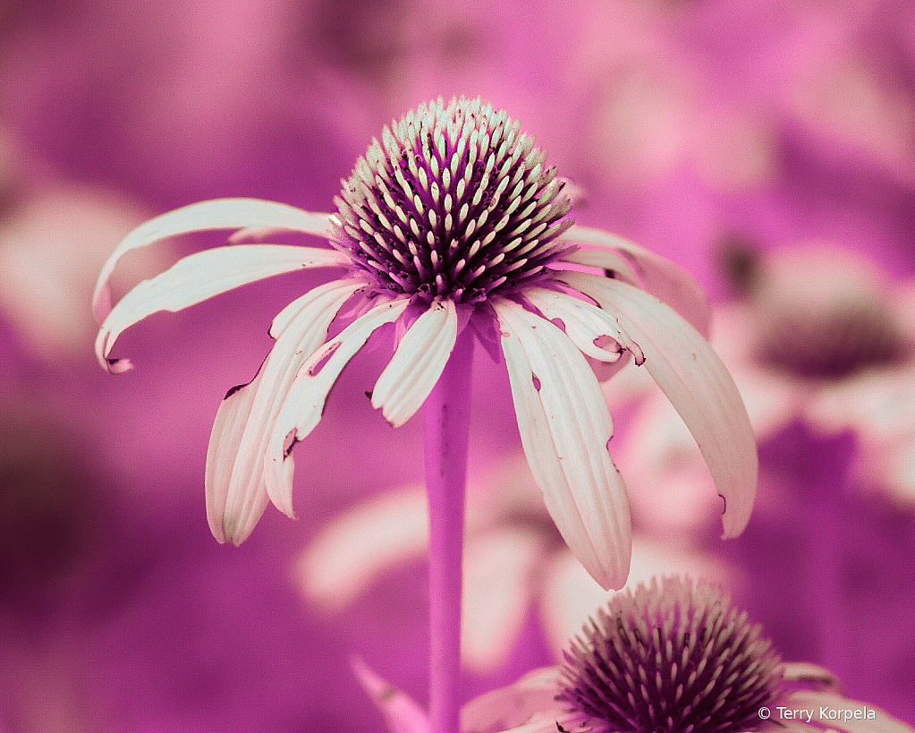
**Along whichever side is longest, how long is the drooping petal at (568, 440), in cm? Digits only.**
4.0

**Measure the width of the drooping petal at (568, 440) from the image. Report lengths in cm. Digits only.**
1.2

